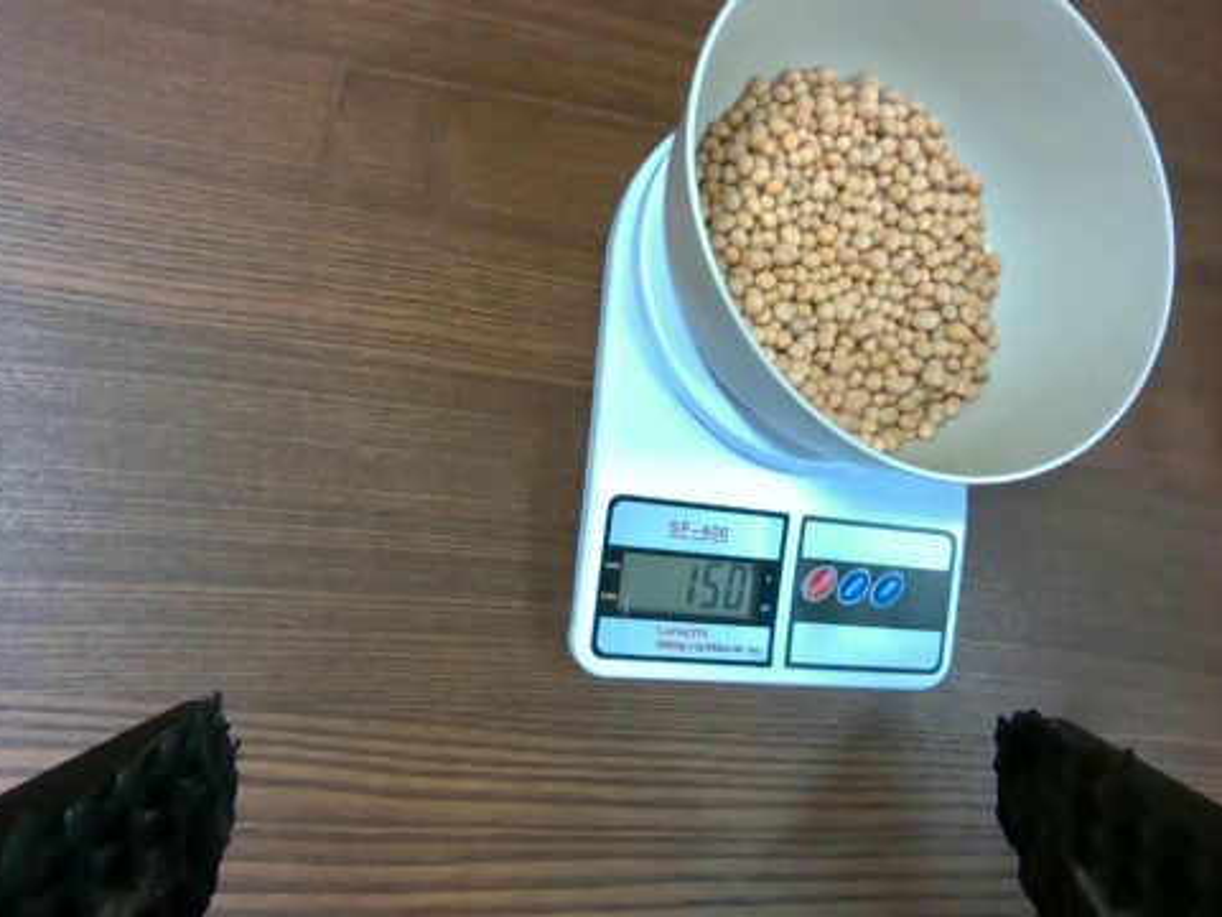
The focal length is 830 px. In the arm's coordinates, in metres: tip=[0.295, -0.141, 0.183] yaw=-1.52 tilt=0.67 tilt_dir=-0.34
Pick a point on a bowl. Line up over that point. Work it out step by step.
Bowl: at (1093, 230)
Spot straight below the gripper: (466, 642)
Error right in the picture ≈ 0.195 m
Error up in the picture ≈ 0.141 m
Picture right, in the arm's axes = (cos(yaw), sin(yaw)) = (cos(-1.52), sin(-1.52)) = (0.051, -0.999)
Picture up, in the arm's axes = (-sin(yaw), cos(yaw)) = (0.999, 0.051)
Move = error right × picture right + error up × picture up = 0.195 × (0.051, -0.999) + 0.141 × (0.999, 0.051) = (0.151, -0.188) m
Goal = tip + move = (0.295, -0.141) + (0.151, -0.188) = (0.446, -0.329) m
Distance to move = √(0.151² + (-0.188)²) = 0.241 m
Lined up already (within 0.02 m)? 0.241 ≥ 0.02, so no
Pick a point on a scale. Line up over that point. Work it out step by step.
Scale: at (640, 383)
Spot straight below the gripper: (466, 642)
Error right in the picture ≈ 0.053 m
Error up in the picture ≈ 0.088 m
Picture right, in the arm's axes = (cos(yaw), sin(yaw)) = (cos(-1.52), sin(-1.52)) = (0.051, -0.999)
Picture up, in the arm's axes = (-sin(yaw), cos(yaw)) = (0.999, 0.051)
Move = error right × picture right + error up × picture up = 0.053 × (0.051, -0.999) + 0.088 × (0.999, 0.051) = (0.091, -0.048) m
Goal = tip + move = (0.295, -0.141) + (0.091, -0.048) = (0.386, -0.189) m
Distance to move = √(0.091² + (-0.048)²) = 0.103 m
Lined up already (within 0.02 m)? 0.103 ≥ 0.02, so no
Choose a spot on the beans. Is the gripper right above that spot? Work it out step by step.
Beans: at (854, 230)
Spot straight below the gripper: (466, 642)
Error right in the picture ≈ 0.116 m
Error up in the picture ≈ 0.139 m
Picture right, in the arm's axes = (cos(yaw), sin(yaw)) = (cos(-1.52), sin(-1.52)) = (0.051, -0.999)
Picture up, in the arm's axes = (-sin(yaw), cos(yaw)) = (0.999, 0.051)
Move = error right × picture right + error up × picture up = 0.116 × (0.051, -0.999) + 0.139 × (0.999, 0.051) = (0.145, -0.109) m
Goal = tip + move = (0.295, -0.141) + (0.145, -0.109) = (0.440, -0.250) m
Distance to move = √(0.145² + (-0.109)²) = 0.181 m
Lined up (within 0.02 m)? 0.181 ≥ 0.02, so no
